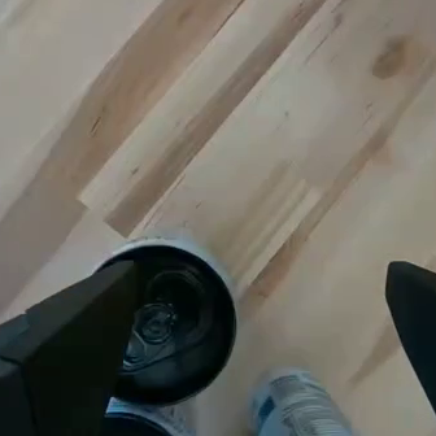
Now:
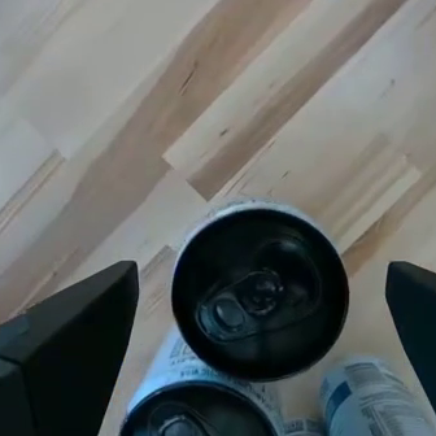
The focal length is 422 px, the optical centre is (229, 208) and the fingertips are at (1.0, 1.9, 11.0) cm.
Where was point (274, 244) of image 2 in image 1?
[166, 277]
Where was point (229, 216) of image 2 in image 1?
[124, 253]
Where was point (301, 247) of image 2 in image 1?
[192, 277]
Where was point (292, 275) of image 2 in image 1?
[184, 304]
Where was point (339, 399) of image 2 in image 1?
[265, 413]
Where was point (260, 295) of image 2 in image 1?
[156, 325]
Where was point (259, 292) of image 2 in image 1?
[155, 322]
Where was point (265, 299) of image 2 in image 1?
[161, 328]
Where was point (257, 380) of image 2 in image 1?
[163, 405]
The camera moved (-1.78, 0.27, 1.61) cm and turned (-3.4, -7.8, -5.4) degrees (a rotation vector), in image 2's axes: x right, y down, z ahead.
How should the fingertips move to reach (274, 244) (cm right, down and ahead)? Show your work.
Same point in image 1: (166, 277)
Lens distortion: small
With the camera's turn undone = (166, 277) rotated by (3.4, 7.8, 5.4) degrees = (219, 247)
Shift in x = 219 - 274 = -55 px
Pixels from centre = 219 - 229 = -10 px
Depth = (focal length × move right - pixels from centre × move ahead) / shift = (422 × (-1.78) - (-10) × 1.61) / (-55) = (-751.16 - (-16.1)) / (-55) = -735.06 / (-55) = 13.4 cm
Right of the camera = (x - centre x) × depth / focal length = (274 - 229) × 13.4 / 422 = 1.4 cm
Down from the camera = (y - centre y) × depth / focal length = (244 - 208) × 13.4 / 422 = 1.1 cm
From the fingertips = (right, down, depth) - fingertips = (1.4, 1.1, 13.4) - (1.0, 1.9, 11.0) = (0.4, -0.8, 2.4) cm
Is that point where the fingertips would close? no
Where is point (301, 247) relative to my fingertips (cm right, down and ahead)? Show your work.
Same point in image 1: (192, 277)
Lens distortion: small
With the camera's turn undone = (192, 277) rotated by (3.4, 7.8, 5.4) degrees = (244, 250)
Shift in x = 244 - 301 = -57 px
Pixels from centre = 244 - 229 = 15 px
Depth = (focal length × move right - pixels from centre × move ahead) / shift = (422 × (-1.78) - 15 × 1.61) / (-57) = (-751.16 - 24.15) / (-57) = -775.31 / (-57) = 13.6 cm
Right of the camera = (x - centre x) × depth / focal length = (301 - 229) × 13.6 / 422 = 2.3 cm
Down from the camera = (y - centre y) × depth / focal length = (247 - 208) × 13.6 / 422 = 1.3 cm
From the fingertips = (right, down, depth) - fingertips = (2.3, 1.3, 13.6) - (1.0, 1.9, 11.0) = (1.3, -0.6, 2.6) cm
Is that point where the fingertips would close? no
